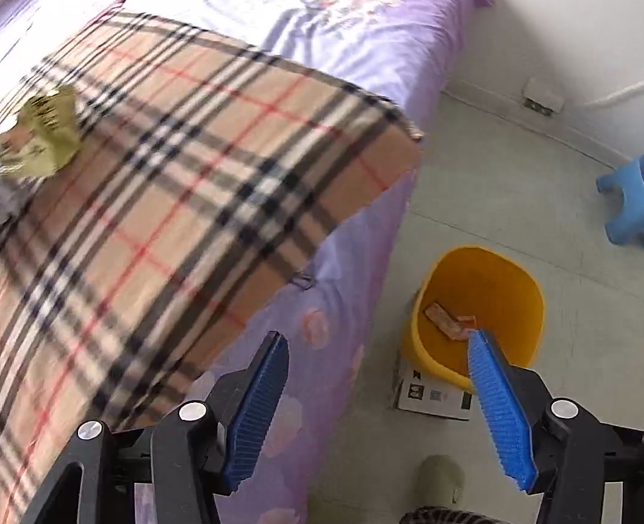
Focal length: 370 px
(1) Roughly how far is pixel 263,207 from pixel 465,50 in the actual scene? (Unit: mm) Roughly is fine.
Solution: approximately 1154 millimetres
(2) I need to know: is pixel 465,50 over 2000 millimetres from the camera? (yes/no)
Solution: no
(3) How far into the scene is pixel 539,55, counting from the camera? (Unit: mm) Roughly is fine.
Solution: approximately 873 millimetres
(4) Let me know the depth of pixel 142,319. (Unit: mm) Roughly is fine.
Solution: approximately 146 millimetres
